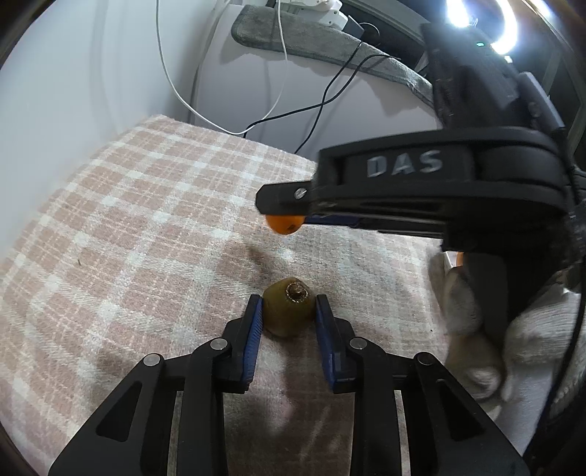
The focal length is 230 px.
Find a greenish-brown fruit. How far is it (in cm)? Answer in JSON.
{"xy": [288, 301], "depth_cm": 11.0}
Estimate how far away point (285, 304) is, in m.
0.11
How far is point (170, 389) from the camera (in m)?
0.06
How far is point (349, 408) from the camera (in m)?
0.10
